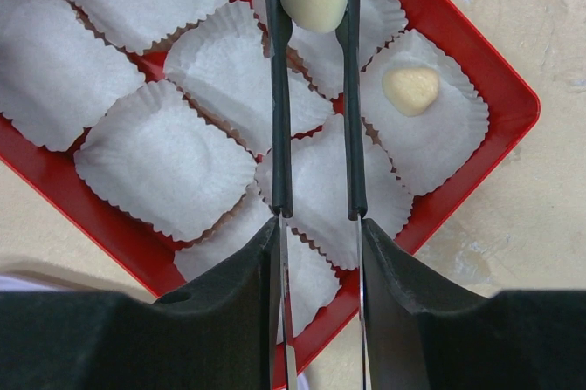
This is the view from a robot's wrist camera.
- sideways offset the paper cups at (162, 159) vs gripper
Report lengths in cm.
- My estimate is 9.5cm to the left.
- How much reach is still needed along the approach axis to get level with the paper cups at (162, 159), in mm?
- The paper cups at (162, 159) is 71mm ahead.
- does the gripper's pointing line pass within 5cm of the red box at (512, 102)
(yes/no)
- No.
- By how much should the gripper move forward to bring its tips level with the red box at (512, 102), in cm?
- Approx. 8.2cm.
